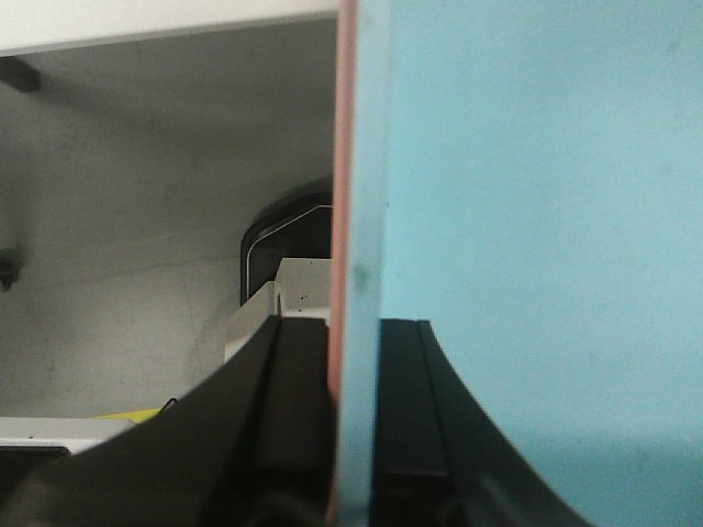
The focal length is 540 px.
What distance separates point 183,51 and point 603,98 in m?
1.054

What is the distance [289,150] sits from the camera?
102.7cm

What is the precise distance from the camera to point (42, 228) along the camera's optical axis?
1035 millimetres

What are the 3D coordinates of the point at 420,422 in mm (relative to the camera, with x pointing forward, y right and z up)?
(81, 12, -27)

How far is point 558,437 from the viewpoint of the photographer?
19.3 cm

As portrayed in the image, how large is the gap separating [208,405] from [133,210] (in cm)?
98.9

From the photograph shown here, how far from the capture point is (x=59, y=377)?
1159 mm

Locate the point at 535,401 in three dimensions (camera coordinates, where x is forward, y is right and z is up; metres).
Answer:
(0.191, 0.069, -0.057)

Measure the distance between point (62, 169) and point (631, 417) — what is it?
3.415 feet

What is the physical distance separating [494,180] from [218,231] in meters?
0.904

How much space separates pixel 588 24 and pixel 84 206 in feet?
3.278

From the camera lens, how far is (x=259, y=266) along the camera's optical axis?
1089mm

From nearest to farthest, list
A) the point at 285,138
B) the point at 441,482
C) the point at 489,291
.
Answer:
1. the point at 441,482
2. the point at 489,291
3. the point at 285,138

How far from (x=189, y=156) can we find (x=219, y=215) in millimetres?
122

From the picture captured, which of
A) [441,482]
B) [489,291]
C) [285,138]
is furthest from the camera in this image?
[285,138]

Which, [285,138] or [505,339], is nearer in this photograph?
[505,339]

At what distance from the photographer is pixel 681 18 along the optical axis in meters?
0.191

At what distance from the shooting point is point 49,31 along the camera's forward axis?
12.64 inches

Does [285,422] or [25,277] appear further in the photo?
[25,277]

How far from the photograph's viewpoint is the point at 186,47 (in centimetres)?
113.2

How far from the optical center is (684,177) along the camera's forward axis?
19.1 centimetres

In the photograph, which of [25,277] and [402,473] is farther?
[25,277]

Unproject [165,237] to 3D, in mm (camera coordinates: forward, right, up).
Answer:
(1019, -329, 4)
